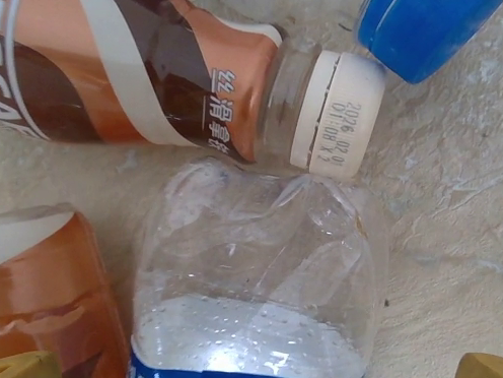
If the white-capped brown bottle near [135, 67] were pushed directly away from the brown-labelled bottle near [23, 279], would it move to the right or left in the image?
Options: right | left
right
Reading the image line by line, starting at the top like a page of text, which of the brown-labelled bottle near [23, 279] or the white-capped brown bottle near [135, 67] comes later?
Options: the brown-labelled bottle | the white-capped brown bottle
the brown-labelled bottle
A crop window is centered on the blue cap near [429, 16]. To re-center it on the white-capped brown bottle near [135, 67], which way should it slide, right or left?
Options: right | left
left
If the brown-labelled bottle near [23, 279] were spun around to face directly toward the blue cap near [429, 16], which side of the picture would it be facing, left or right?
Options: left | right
right
